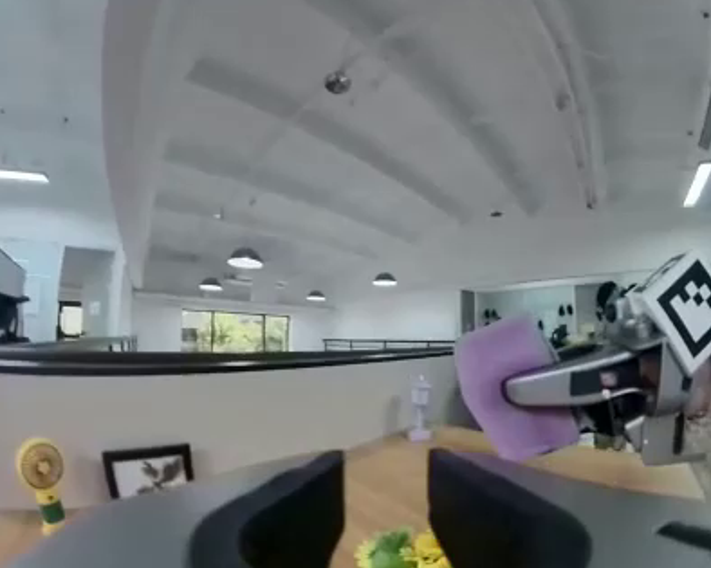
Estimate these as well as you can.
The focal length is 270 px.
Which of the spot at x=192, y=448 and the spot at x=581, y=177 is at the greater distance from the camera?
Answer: spot at x=581, y=177
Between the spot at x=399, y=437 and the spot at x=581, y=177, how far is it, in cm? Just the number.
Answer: 445
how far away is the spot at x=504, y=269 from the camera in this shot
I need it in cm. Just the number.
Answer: 466
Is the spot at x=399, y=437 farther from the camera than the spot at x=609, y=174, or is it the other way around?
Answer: spot at x=609, y=174
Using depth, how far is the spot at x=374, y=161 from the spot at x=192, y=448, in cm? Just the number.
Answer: 390
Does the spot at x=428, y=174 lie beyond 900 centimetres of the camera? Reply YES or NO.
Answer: NO
